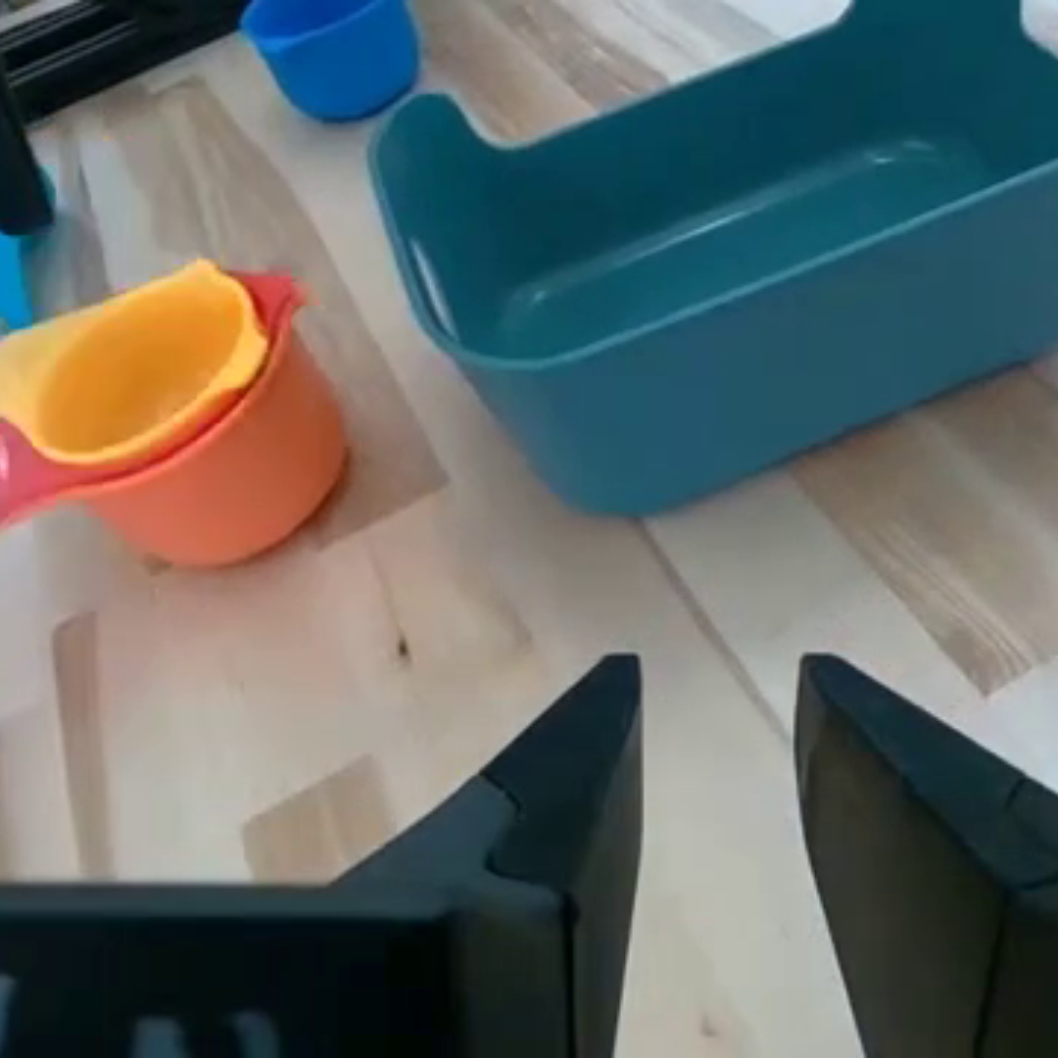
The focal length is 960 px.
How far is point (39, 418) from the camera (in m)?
0.261
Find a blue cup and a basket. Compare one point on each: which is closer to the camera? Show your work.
Blue cup: at (336, 45), depth ≈ 42.7 cm
Basket: at (827, 192), depth ≈ 34.2 cm
Compare the depths: 34.2 < 42.7
Closer: basket
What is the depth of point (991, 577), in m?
0.245
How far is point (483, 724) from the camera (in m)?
0.248
